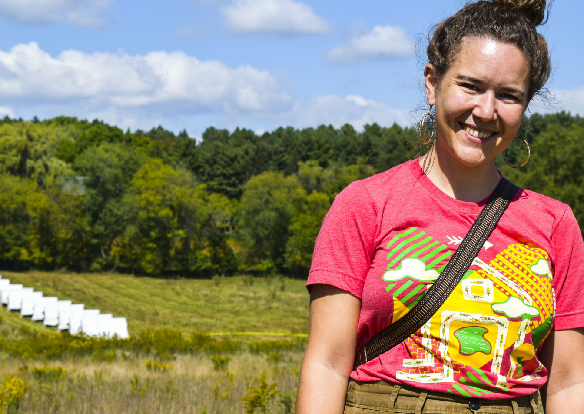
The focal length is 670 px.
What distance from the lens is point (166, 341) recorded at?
20.9 m

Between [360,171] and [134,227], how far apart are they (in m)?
20.1

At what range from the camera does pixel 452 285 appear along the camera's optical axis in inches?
75.1

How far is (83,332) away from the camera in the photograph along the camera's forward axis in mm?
25462

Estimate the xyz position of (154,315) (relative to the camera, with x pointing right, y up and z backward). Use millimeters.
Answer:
(-7746, -6113, -37150)

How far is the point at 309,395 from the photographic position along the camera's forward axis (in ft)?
6.34

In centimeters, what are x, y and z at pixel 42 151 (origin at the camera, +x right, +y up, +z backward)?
(-2590, 580, -6840)

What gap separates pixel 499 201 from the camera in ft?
6.85

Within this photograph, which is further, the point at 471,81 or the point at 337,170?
the point at 337,170

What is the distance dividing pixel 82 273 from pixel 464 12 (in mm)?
55849

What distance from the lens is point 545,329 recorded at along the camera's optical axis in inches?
80.1

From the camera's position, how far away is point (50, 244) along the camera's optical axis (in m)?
54.5

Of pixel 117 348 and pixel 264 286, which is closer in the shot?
pixel 117 348

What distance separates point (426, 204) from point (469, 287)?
0.28 metres

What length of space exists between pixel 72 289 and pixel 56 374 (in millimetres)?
32846

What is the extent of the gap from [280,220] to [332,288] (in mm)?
58348

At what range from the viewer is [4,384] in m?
5.81

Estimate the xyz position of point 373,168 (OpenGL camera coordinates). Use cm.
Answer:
(806, 387, -6691)

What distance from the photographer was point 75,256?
183 feet

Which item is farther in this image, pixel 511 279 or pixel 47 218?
pixel 47 218

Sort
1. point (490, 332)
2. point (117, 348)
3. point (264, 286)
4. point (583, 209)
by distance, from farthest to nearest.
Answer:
1. point (264, 286)
2. point (583, 209)
3. point (117, 348)
4. point (490, 332)

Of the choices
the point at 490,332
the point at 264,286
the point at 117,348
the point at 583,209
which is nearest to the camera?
the point at 490,332

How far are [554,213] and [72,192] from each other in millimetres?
57448
